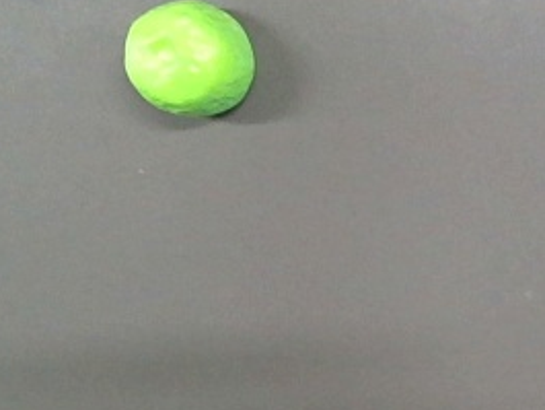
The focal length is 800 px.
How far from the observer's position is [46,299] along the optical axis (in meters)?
0.621

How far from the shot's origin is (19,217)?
2.023 feet

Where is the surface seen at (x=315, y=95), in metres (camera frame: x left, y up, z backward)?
(-0.031, 0.075, -0.564)

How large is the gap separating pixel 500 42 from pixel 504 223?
0.409 feet

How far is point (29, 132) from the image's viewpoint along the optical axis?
607 millimetres

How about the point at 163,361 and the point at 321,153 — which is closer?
the point at 321,153

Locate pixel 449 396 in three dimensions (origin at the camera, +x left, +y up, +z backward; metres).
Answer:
(-0.131, -0.142, -0.572)

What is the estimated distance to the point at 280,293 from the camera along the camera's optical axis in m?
0.586

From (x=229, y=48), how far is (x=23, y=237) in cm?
21.7

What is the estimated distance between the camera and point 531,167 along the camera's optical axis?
0.541m

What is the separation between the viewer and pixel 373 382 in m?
0.582

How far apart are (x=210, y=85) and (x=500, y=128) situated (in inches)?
7.75

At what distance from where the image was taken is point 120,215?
23.72 inches

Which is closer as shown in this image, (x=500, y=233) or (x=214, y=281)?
(x=500, y=233)

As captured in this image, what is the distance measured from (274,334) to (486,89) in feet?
0.765

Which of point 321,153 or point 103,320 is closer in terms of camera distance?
point 321,153

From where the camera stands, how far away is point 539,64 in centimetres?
53.2

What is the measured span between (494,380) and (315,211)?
18.1 centimetres

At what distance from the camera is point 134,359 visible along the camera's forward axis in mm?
615

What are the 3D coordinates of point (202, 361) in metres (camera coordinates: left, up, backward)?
(0.051, -0.117, -0.605)

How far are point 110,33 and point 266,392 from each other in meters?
0.278
